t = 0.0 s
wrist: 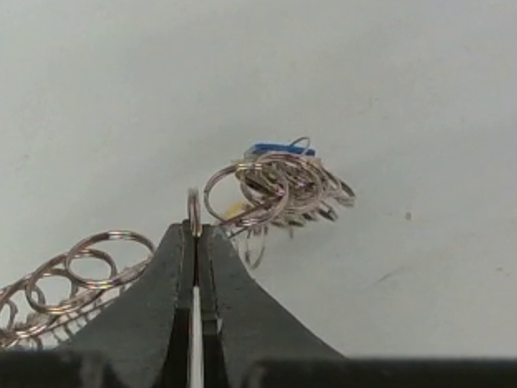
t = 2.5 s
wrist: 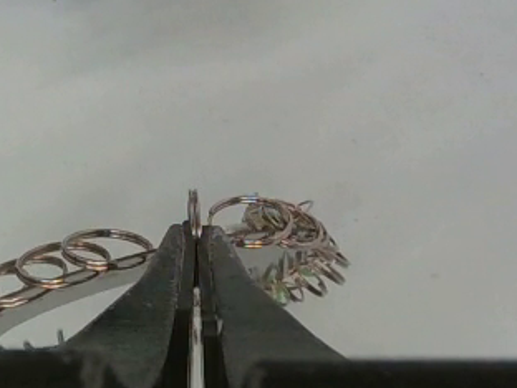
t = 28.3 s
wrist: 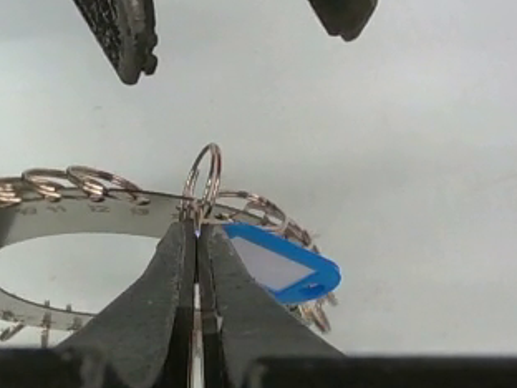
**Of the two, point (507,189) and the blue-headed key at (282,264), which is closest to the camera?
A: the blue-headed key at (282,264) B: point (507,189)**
A

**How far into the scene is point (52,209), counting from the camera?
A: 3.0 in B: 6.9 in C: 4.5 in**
B

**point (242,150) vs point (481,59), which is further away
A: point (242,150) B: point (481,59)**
B

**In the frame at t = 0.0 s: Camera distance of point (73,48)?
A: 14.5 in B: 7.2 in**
A

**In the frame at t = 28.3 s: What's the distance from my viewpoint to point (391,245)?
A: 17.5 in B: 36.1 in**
A

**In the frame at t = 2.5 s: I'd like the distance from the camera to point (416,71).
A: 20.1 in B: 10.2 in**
A

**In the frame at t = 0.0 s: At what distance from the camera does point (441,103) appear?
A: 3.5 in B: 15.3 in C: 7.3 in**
B

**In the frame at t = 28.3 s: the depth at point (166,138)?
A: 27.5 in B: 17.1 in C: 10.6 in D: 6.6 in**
B

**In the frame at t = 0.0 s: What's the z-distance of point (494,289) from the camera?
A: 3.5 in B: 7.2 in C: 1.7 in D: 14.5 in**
D

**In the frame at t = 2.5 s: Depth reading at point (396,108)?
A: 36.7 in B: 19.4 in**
B

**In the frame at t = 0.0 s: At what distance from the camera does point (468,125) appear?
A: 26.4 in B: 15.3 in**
B

